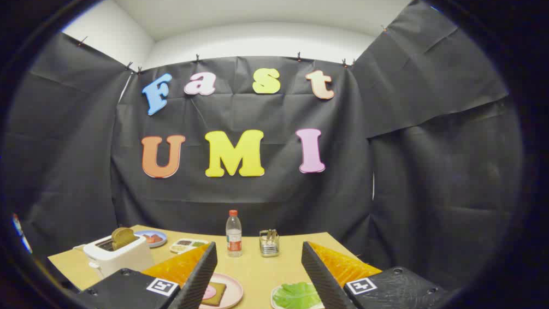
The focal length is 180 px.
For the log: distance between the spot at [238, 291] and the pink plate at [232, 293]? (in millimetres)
20
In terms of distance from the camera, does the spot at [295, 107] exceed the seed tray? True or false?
No seed tray in this image.
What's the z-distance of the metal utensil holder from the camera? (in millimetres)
623
